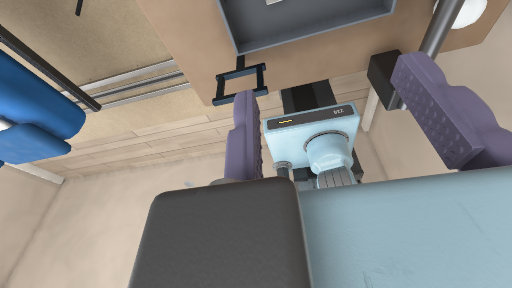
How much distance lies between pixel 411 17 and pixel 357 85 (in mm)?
1255

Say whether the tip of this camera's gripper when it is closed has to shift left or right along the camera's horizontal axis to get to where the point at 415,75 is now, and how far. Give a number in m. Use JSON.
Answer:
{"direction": "right", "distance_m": 0.069}

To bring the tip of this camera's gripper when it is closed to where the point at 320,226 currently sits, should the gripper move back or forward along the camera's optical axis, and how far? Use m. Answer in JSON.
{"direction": "back", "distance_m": 0.066}

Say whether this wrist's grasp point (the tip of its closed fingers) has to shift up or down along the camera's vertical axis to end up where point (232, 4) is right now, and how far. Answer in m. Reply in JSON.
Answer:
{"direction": "up", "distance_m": 0.267}

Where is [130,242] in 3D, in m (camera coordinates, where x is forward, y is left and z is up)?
(2.026, 1.281, -1.005)

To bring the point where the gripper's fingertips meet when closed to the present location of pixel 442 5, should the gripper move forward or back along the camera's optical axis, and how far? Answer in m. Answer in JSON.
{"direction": "forward", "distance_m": 0.190}

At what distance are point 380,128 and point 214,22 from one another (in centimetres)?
171.2

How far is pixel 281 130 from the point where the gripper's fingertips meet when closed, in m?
0.58

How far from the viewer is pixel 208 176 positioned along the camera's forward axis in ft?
7.30

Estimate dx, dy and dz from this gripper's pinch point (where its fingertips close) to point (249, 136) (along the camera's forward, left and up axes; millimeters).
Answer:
(-25, 4, -23)

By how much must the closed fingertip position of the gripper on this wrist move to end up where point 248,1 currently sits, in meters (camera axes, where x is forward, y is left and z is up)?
(0.299, 0.016, 0.271)

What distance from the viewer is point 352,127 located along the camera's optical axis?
2.223 ft

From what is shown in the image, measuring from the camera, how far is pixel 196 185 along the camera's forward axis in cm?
220.2

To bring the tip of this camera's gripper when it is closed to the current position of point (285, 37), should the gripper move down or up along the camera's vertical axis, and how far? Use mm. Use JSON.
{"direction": "up", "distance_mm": 217}

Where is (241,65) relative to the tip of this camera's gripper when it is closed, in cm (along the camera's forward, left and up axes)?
(36.9, 3.6, 16.5)

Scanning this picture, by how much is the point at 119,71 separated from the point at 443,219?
1816 millimetres

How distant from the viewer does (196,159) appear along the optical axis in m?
2.41

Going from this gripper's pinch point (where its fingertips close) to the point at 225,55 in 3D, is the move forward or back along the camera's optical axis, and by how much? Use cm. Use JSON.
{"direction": "forward", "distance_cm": 41.1}

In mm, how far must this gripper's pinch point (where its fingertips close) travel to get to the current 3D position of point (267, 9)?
409

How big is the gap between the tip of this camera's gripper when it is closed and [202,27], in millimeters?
449
